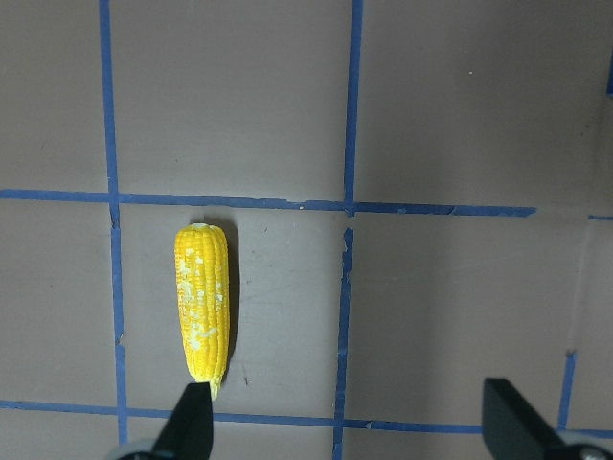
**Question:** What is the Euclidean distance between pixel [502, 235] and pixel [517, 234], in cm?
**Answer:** 1.4 cm

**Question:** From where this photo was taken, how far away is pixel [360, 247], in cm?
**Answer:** 40.8 cm

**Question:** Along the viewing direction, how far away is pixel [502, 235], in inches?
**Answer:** 15.8 in

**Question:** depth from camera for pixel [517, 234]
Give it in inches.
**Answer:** 15.8 in

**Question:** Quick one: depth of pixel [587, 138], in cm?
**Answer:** 38.1 cm

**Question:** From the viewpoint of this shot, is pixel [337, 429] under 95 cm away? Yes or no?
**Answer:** Yes

